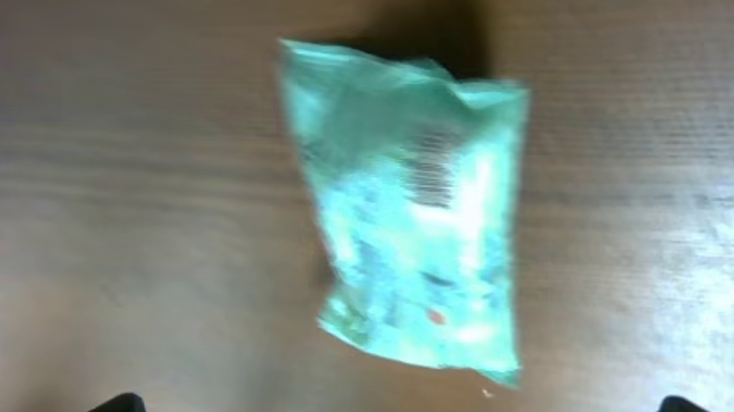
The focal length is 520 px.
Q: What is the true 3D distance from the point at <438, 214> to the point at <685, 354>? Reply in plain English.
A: My estimate is 12.3 centimeters.
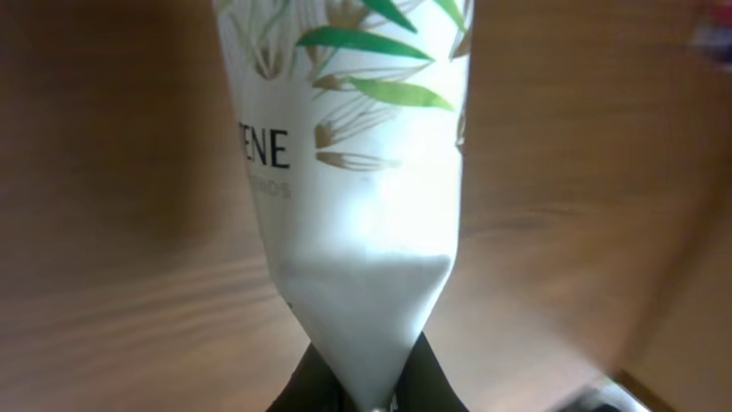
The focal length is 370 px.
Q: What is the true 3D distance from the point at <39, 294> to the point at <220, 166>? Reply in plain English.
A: My estimate is 8.4 centimeters.
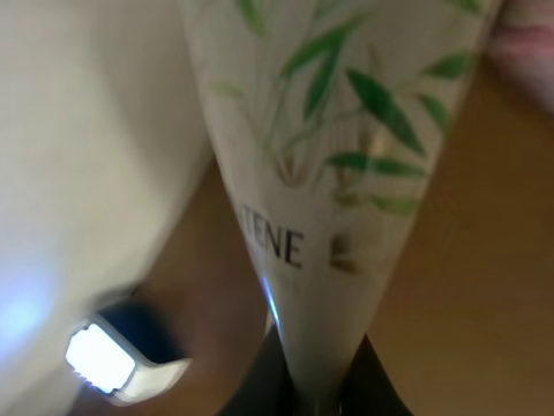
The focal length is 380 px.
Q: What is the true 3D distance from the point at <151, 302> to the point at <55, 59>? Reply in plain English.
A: My estimate is 36.4 centimeters.
